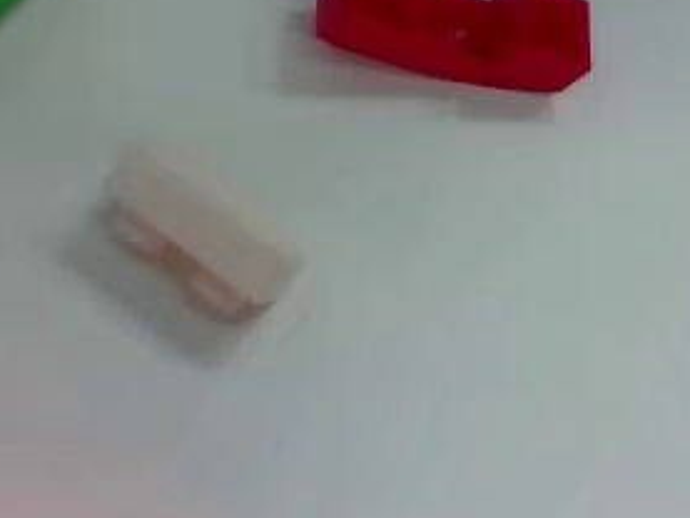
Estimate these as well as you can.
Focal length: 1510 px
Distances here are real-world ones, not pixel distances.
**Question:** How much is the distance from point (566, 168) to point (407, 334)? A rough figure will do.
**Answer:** about 5 cm

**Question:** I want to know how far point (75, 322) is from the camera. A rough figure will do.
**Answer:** about 24 cm

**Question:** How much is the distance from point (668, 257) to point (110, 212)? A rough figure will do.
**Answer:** about 10 cm

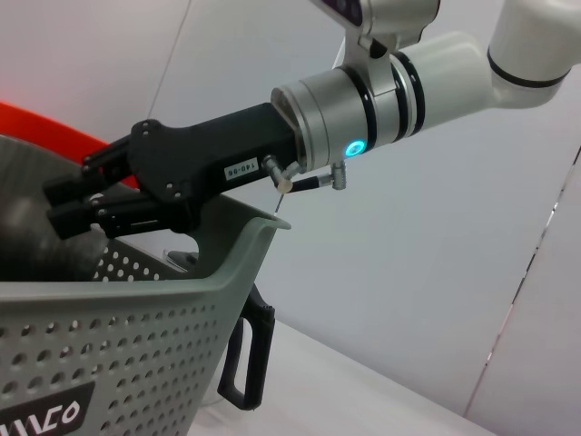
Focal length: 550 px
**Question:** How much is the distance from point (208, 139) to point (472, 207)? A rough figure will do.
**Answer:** about 57 cm

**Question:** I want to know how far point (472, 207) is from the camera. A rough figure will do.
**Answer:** about 81 cm

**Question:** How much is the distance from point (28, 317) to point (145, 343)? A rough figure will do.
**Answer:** about 8 cm

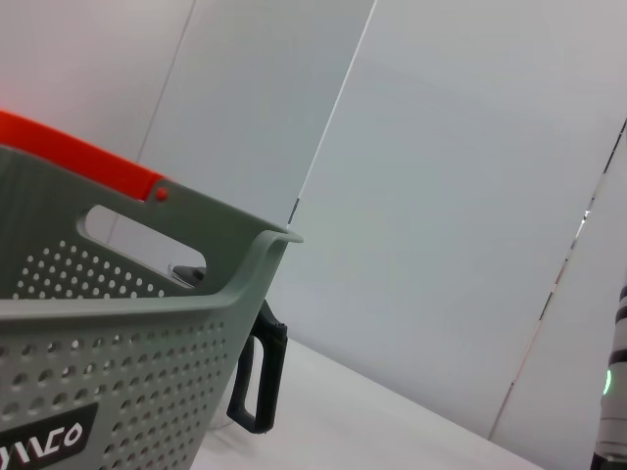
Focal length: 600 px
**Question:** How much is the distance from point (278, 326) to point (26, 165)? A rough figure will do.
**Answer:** about 22 cm

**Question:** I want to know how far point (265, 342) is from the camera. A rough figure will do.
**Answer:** about 49 cm

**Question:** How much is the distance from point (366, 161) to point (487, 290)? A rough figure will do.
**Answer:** about 25 cm

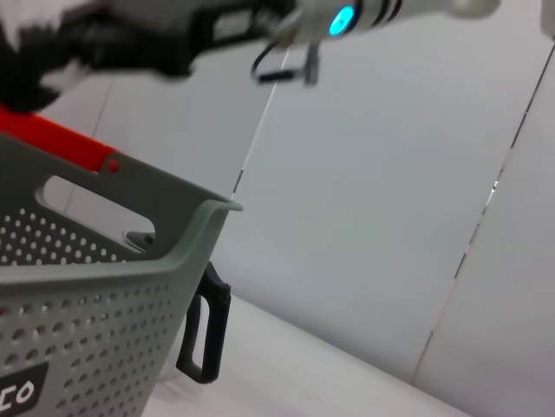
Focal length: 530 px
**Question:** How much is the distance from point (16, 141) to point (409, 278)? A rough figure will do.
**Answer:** about 59 cm

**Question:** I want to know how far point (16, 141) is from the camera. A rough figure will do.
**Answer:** about 42 cm

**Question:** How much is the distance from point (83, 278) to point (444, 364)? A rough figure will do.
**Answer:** about 70 cm

